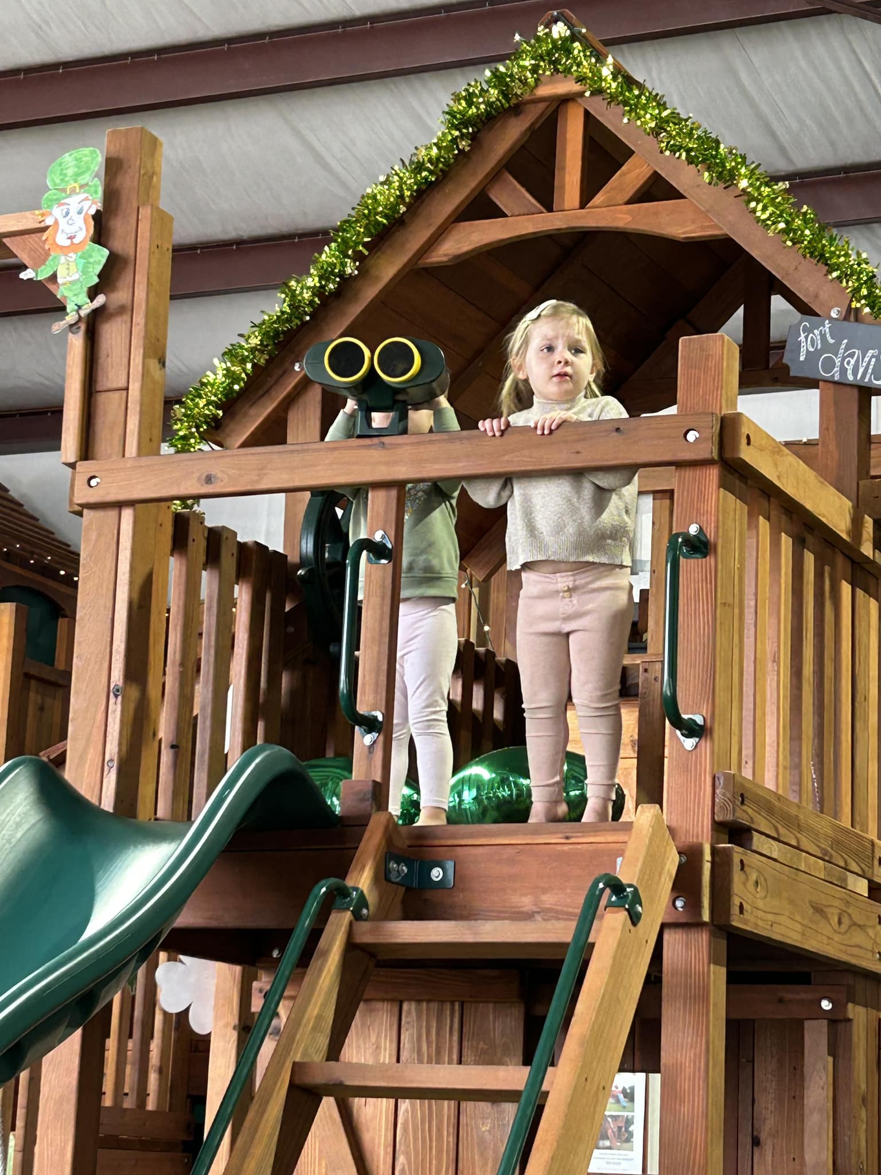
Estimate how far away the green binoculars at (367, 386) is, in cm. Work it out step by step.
Edge pixels: (305, 374), (449, 374)
Real span: about 31.9 cm
Span in the image = 449 - 305 = 144 px
Focal length: about 1720 px
Depth = focal length * real span / span in the image = 1720 * 31.9 / 144 = 381.0 cm
